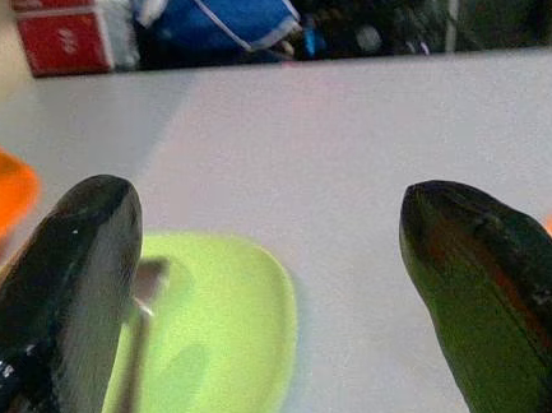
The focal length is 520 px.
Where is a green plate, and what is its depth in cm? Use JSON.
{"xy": [218, 357], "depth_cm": 28.7}
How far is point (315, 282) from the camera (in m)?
0.34
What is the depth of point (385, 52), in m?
1.01
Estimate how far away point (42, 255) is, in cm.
6.9
